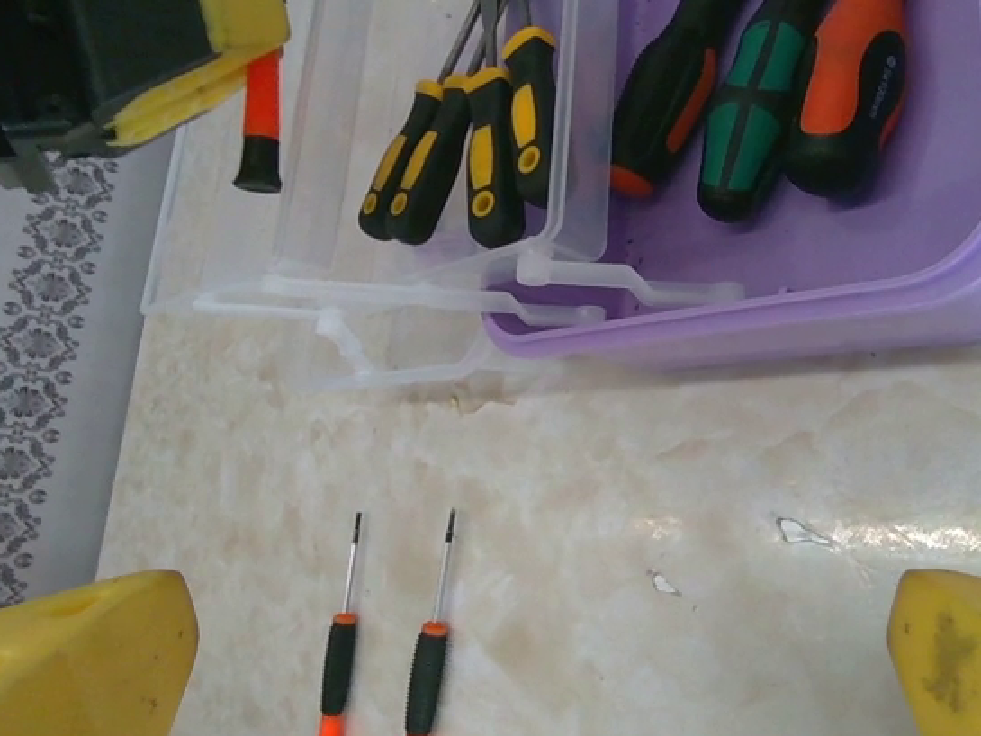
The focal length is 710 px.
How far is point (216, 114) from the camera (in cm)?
68.6
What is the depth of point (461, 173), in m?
0.256
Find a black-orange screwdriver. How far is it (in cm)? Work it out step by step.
Pixel: (855, 60)
Edge pixels: (815, 35), (908, 55)
Size in pixels = √((908 - 815)² + (55 - 35)²) = 95 px
True size ≈ 2.7 cm
Distance from the camera = focal length · true size / size in pixels = 710 · 2.7 / 95 = 20.2 cm
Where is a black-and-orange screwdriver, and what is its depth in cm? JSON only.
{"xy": [672, 80], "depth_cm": 25.5}
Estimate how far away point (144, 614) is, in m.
0.083
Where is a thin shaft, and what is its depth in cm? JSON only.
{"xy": [443, 573], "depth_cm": 31.8}
